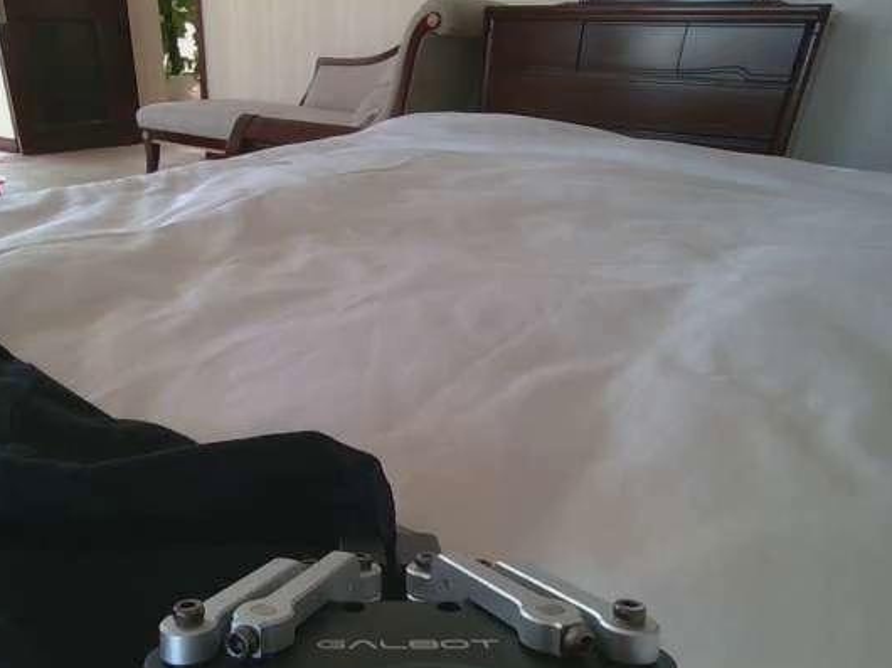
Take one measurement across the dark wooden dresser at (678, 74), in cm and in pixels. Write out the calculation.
True size ≈ 111.2 cm
Edges: (487, 67), (809, 80)
Apparent size = √((809 - 487)² + (80 - 67)²) = 322 px
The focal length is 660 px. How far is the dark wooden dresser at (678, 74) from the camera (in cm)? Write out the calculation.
Depth = focal length · true size / apparent size = 660 · 111.2 / 322 = 227.9 cm
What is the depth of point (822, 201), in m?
0.674
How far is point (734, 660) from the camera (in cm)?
19.1
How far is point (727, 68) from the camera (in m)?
2.194
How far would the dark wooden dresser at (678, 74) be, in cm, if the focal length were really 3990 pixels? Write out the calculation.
Depth = focal length · true size / apparent size = 3990 · 111.2 / 322 = 1377.9 cm
